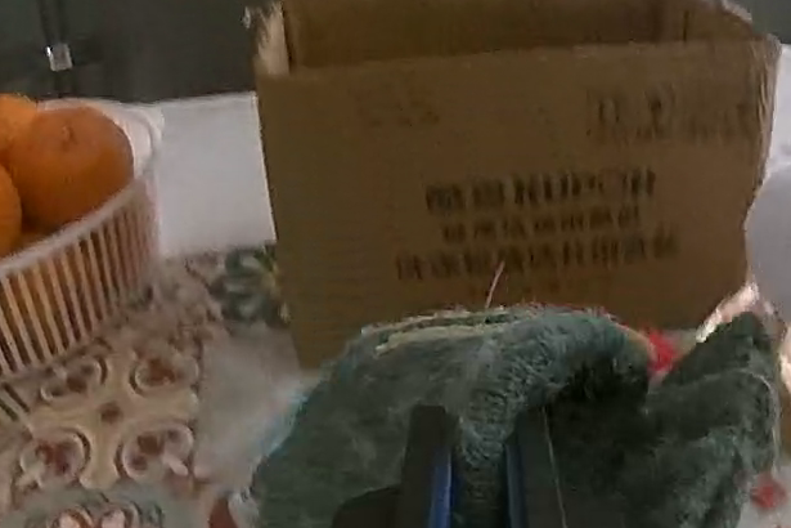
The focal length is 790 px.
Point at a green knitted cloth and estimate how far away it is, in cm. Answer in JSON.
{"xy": [674, 448], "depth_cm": 11.5}
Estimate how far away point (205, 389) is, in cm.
36.9
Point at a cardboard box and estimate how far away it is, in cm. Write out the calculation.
Location: (517, 141)
Edges: (269, 181), (768, 132)
Span in pixels = √((768 − 269)² + (181 − 132)²) = 501 px
Physical span ≈ 22.4 cm
Depth = focal length × physical span ÷ span in pixels = 790 × 22.4 ÷ 501 = 35.3 cm
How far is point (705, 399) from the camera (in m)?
0.12
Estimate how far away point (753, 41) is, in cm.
36.0
